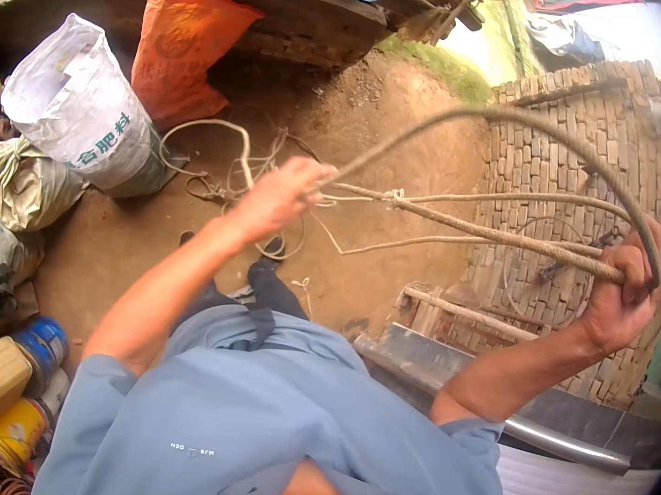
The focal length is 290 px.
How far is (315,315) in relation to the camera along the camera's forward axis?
1541 mm

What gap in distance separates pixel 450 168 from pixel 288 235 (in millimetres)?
1138

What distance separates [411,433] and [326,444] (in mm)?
99

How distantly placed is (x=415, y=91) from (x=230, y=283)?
5.023 feet

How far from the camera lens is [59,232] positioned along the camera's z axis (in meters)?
0.872

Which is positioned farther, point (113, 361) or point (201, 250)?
point (201, 250)

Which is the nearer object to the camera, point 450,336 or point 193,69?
point 193,69

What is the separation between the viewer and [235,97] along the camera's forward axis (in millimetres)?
1186

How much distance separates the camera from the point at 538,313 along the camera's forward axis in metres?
1.300

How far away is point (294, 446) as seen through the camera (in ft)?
0.647

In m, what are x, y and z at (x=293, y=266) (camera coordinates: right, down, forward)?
(-0.184, 0.095, 1.419)

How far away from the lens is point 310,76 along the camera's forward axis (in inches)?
48.38

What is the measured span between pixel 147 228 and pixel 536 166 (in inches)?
86.16

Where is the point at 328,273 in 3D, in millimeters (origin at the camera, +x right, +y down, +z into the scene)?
(-11, 140, 1511)

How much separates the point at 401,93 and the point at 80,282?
1978 mm

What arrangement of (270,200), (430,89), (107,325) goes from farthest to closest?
(430,89), (270,200), (107,325)

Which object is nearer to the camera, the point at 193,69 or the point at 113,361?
the point at 113,361

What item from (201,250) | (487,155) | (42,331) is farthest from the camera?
(487,155)

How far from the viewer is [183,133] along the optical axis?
104.9 centimetres

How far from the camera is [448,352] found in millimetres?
1429

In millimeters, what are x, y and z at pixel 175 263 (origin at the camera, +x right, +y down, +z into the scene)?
(-180, 20, 296)

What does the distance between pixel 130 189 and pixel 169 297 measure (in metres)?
1.005

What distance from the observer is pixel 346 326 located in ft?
5.276
